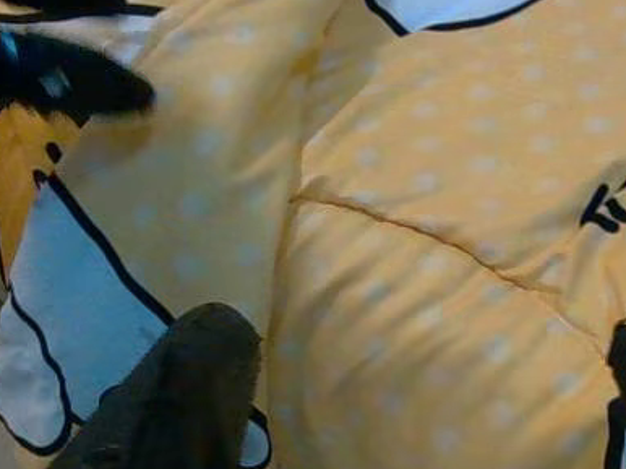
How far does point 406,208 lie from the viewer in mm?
289

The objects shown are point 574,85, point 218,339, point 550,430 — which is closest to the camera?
point 218,339

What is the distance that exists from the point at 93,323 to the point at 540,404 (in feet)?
0.699

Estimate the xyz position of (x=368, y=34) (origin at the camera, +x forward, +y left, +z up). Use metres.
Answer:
(0.357, -0.030, 0.105)

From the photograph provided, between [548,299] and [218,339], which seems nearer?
[218,339]

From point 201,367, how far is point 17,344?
319 millimetres

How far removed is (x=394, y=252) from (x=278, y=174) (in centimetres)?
6.8

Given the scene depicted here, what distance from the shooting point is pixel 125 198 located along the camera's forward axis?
0.313m

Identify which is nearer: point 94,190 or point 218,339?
point 218,339

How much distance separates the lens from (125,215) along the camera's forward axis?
31.3 cm

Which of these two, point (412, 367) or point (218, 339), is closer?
point (218, 339)

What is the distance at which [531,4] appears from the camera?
35.0 cm

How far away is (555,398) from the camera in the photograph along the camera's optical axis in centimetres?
23.7

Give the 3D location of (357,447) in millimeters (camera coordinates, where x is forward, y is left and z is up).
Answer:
(304, -21, -100)

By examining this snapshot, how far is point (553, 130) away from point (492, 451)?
0.480 feet

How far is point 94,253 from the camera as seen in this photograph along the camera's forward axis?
32.0cm

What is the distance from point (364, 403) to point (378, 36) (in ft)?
0.632

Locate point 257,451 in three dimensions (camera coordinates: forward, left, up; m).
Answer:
(0.347, 0.030, -0.115)

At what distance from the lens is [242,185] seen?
30.7cm

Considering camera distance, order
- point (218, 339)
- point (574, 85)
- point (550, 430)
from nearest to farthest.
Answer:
point (218, 339) < point (550, 430) < point (574, 85)

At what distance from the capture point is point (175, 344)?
88 mm

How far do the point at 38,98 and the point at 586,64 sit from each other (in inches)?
9.53

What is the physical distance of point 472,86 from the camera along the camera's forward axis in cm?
32.2
